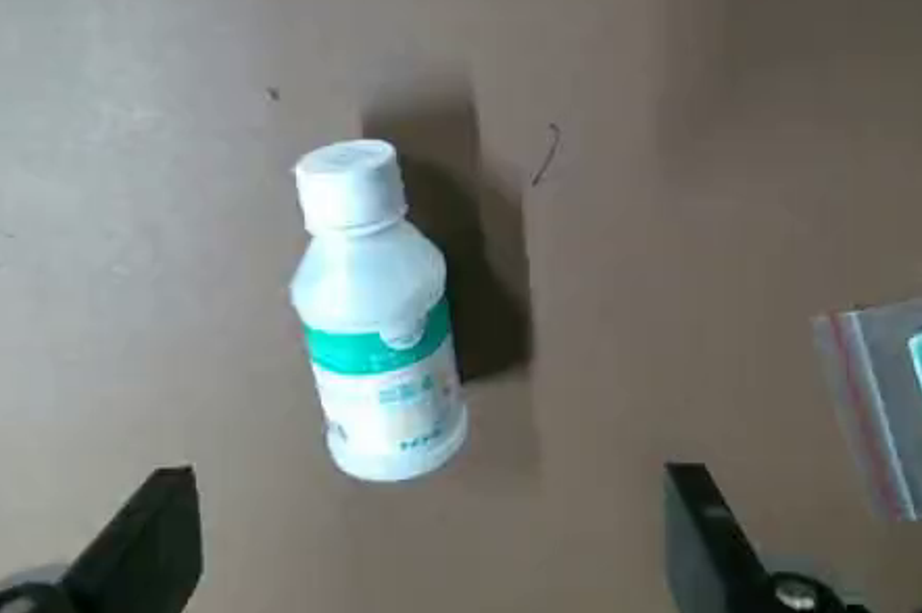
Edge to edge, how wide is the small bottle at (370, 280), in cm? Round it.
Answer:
4 centimetres
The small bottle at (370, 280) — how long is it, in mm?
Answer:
103 millimetres
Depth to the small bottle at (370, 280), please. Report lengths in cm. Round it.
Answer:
23 centimetres
